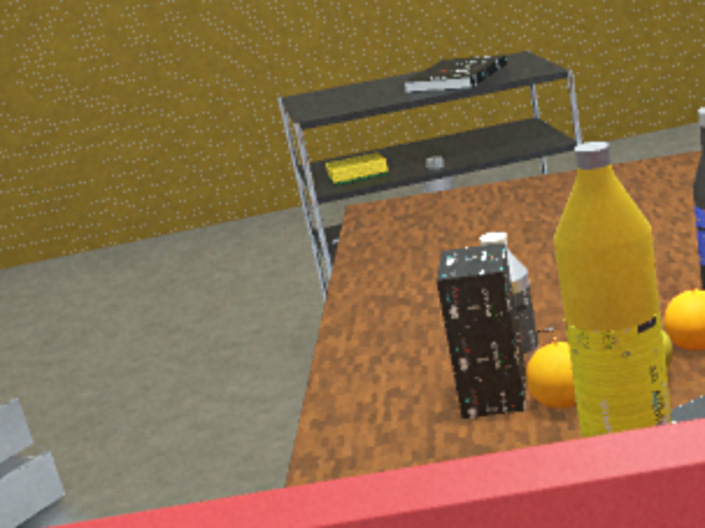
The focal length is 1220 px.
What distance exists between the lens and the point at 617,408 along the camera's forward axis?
3.557 ft

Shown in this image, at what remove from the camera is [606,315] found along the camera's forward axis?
3.464 feet

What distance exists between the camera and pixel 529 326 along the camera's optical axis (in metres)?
1.398

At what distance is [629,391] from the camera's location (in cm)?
107.7

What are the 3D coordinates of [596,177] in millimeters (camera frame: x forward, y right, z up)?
(1045, 209, 76)

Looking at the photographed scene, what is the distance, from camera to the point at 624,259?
103.9cm

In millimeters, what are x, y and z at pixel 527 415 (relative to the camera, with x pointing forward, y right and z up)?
(1284, 183, -160)

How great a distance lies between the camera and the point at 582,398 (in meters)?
1.107

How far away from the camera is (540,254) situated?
176.2 cm

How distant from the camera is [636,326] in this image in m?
1.060

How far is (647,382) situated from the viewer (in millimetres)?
1079
